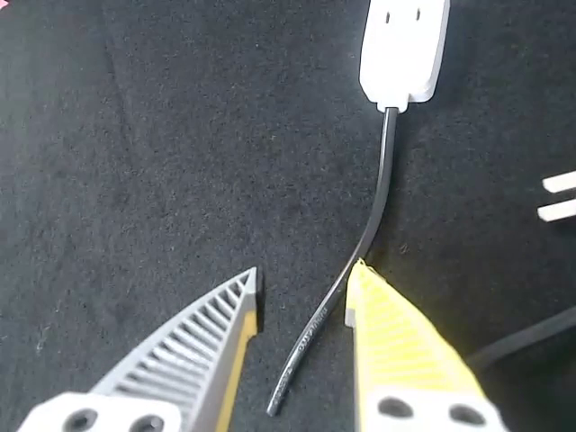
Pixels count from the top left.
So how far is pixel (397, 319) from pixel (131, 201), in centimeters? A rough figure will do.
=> 17 centimeters.
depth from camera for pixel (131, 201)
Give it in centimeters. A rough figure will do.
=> 23 centimeters.
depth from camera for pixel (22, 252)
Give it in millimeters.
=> 253 millimeters.
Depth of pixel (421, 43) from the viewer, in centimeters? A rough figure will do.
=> 16 centimeters.
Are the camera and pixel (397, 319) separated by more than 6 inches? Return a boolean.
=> False
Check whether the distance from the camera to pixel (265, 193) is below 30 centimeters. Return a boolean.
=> True
